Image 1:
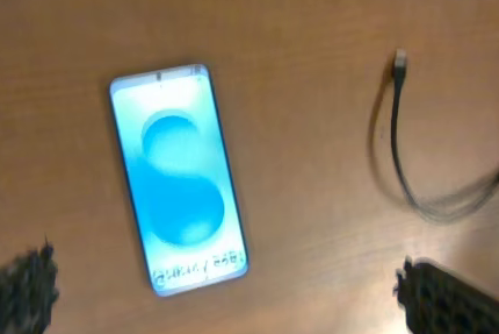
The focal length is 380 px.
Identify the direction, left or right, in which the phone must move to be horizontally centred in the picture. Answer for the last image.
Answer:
right
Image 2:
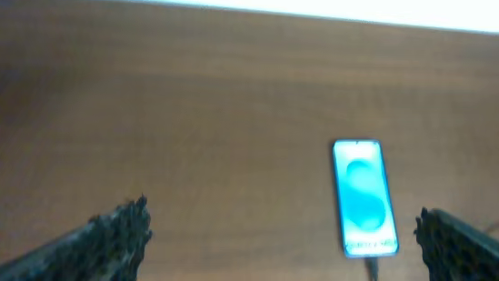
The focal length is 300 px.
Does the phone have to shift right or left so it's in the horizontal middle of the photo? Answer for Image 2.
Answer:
left
